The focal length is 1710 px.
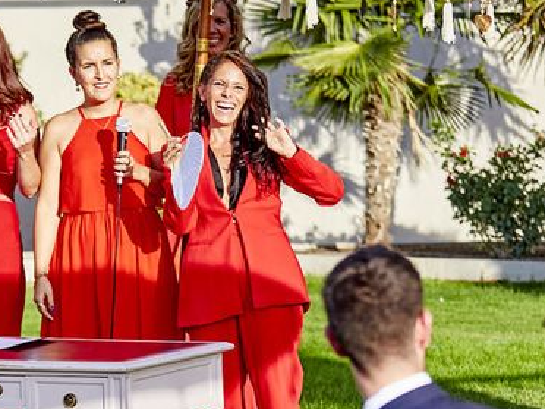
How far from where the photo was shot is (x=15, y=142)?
670cm

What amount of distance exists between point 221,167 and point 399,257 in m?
3.45

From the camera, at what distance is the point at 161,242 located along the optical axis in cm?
677

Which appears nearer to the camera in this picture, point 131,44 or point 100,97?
point 100,97

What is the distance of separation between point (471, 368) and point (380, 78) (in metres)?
4.58

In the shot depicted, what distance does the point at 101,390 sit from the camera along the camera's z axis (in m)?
5.50

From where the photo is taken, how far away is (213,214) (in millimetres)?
6702

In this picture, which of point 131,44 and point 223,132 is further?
point 131,44

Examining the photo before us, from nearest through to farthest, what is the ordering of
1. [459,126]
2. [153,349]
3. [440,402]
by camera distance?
[440,402] < [153,349] < [459,126]

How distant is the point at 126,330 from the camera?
6.70 meters

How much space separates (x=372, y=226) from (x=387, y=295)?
12114 mm

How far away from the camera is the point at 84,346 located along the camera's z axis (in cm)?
599

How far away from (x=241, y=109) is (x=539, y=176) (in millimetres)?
9589

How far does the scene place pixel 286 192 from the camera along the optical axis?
15.9 metres

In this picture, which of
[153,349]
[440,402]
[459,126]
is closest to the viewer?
[440,402]

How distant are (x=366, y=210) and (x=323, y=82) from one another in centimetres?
154

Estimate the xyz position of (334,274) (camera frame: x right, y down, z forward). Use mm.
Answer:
(120, 136, 3300)

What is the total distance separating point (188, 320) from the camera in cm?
663

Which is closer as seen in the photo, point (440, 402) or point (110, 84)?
point (440, 402)

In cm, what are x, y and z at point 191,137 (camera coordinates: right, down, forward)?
(-31, -25, 644)

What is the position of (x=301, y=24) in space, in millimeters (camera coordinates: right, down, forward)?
(246, -1551, 14658)

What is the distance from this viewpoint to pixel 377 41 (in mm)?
14000

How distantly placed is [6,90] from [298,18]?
7659 mm
